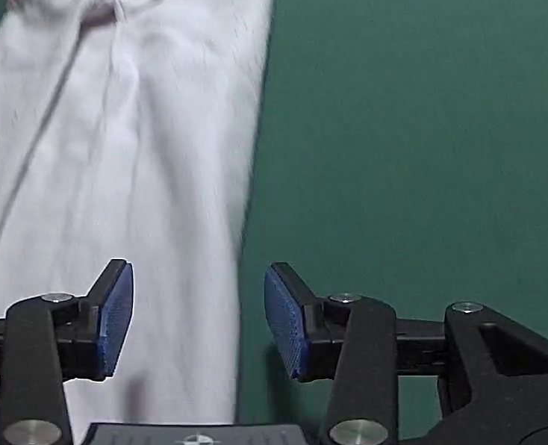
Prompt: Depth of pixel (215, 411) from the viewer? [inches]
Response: Approx. 6.8 inches.

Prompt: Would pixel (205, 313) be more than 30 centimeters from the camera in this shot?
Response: No.

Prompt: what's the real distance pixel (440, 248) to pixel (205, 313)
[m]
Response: Approx. 0.083 meters.

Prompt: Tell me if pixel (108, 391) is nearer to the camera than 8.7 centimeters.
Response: No.

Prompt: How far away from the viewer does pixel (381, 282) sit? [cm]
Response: Approx. 18.7 centimeters.

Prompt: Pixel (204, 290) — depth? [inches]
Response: Approx. 7.7 inches.

